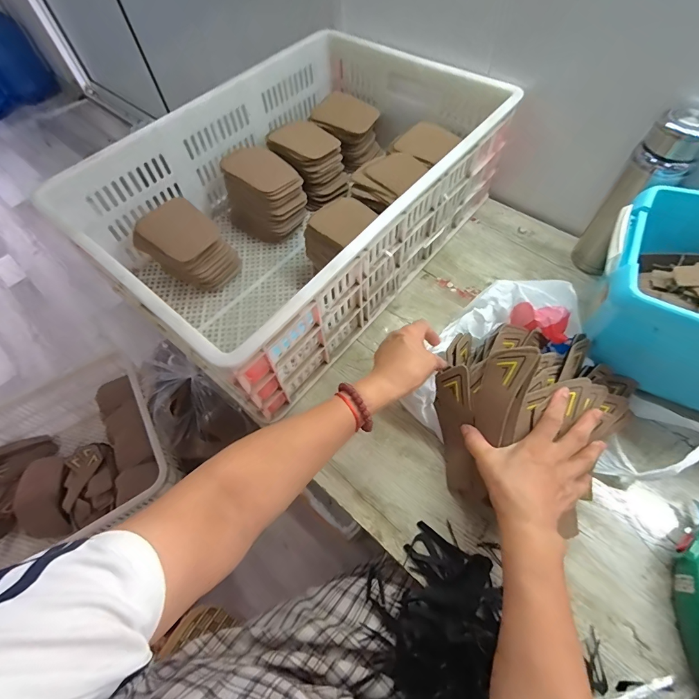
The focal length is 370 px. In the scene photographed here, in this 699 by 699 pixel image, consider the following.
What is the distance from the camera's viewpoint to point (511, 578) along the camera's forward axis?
0.33 metres

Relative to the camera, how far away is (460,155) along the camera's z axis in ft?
1.65

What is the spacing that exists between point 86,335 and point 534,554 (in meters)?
1.64

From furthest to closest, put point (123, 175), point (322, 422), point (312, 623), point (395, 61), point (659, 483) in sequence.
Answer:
point (395, 61) > point (123, 175) > point (659, 483) > point (312, 623) > point (322, 422)

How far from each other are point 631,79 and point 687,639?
0.78 m

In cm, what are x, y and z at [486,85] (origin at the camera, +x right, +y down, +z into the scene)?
(21.8, -42.1, 59.2)

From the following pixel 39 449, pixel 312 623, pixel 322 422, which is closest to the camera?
pixel 322 422

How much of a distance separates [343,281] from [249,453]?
0.24m

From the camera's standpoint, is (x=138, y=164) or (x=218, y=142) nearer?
(x=138, y=164)

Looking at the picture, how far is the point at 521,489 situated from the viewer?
1.205 ft

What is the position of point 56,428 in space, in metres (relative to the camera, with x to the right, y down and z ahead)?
(-0.890, 0.239, 1.127)

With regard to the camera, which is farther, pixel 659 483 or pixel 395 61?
pixel 395 61

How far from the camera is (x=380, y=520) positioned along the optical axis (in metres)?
0.45

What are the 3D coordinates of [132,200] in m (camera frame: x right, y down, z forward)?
(-0.353, -0.243, 0.604)

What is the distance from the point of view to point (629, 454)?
1.543 feet

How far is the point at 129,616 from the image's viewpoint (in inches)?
7.97

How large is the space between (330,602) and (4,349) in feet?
5.44

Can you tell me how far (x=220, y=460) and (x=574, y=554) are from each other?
0.40 m

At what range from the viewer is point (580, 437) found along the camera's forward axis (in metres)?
0.40

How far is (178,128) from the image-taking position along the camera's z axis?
0.59 meters

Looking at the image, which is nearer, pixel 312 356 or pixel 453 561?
pixel 453 561

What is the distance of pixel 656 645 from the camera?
370 mm

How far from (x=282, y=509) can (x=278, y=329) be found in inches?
6.81
